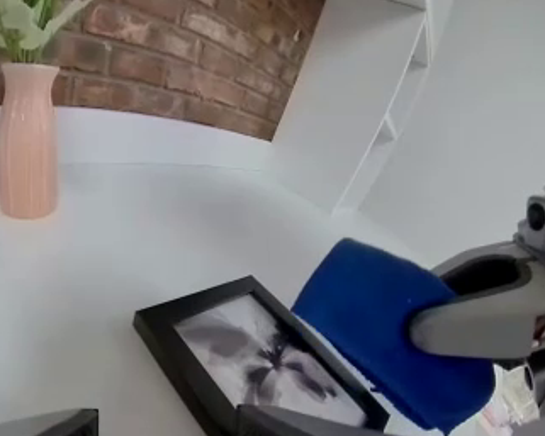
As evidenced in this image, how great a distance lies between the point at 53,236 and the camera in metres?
0.155

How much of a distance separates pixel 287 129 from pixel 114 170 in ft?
1.510

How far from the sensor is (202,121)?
1.905 feet

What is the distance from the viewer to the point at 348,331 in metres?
0.150

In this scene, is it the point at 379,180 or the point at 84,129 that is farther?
the point at 379,180

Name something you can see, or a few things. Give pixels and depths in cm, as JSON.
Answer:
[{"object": "cloth", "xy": [386, 326], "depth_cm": 14.6}]

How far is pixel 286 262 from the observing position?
299 mm

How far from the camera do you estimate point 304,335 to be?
0.183m

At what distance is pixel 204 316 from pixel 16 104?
0.698 ft

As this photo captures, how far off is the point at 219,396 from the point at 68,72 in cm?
45.6

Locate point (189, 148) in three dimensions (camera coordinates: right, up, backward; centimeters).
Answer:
(-14.9, 13.7, -47.7)

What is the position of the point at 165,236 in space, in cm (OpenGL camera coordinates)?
(-9.9, -1.5, -23.0)

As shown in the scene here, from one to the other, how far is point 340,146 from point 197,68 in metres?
0.339

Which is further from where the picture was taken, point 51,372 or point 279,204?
point 279,204

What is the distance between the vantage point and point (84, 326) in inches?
4.22

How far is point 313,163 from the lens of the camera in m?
0.644

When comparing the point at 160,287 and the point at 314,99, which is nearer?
the point at 160,287

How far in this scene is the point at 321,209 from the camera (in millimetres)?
626
